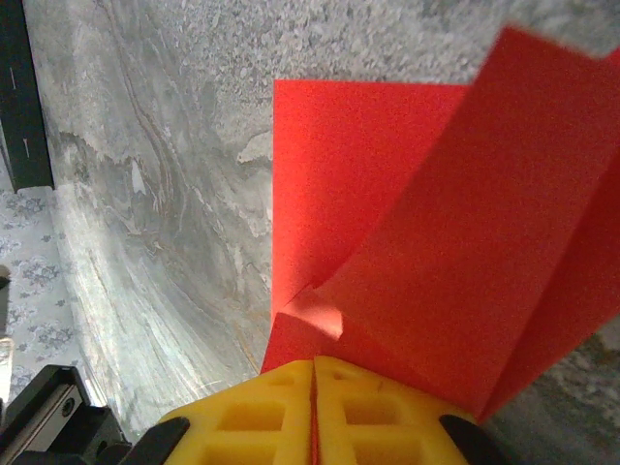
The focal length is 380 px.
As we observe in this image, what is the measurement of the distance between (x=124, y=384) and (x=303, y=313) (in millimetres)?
344

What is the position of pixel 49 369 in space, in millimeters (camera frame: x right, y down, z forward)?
(-92, 48, 132)

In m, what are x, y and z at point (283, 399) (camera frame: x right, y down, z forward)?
(-0.005, 0.031, 0.070)

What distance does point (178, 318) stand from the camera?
188 mm

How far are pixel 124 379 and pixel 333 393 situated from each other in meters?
0.35

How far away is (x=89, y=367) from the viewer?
0.61 meters

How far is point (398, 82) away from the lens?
65 millimetres

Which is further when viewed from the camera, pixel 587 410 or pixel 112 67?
pixel 112 67

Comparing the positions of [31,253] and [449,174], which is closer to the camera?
[449,174]

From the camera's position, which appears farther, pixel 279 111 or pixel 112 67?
pixel 112 67

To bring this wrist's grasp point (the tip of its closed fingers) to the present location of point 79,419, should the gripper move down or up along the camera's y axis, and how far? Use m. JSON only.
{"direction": "down", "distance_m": 0.035}

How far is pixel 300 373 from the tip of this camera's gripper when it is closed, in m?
0.01

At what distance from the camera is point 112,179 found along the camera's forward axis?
0.24 metres

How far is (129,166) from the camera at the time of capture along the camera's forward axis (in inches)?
8.08

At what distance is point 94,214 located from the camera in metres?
0.31

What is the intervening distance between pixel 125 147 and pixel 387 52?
0.18 meters

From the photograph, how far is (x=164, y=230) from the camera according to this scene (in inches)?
7.05

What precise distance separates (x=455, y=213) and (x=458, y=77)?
21 mm

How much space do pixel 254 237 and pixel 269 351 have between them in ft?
0.11

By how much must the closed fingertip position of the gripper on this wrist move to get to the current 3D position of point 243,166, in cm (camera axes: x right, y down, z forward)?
(-2.1, -5.5, 1.8)

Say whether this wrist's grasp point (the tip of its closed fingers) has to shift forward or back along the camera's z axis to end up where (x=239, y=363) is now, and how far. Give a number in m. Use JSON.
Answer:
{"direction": "forward", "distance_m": 0.047}

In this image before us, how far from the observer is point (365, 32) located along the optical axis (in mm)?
68

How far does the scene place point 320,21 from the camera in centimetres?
7.7

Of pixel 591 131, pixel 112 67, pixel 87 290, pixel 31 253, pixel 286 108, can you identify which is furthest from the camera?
pixel 31 253

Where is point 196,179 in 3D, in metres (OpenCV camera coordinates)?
(-0.042, -0.020, 0.139)

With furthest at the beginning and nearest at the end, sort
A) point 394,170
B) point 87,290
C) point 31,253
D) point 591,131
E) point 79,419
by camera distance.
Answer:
point 31,253
point 87,290
point 79,419
point 394,170
point 591,131

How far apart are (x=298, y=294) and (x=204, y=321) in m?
0.08
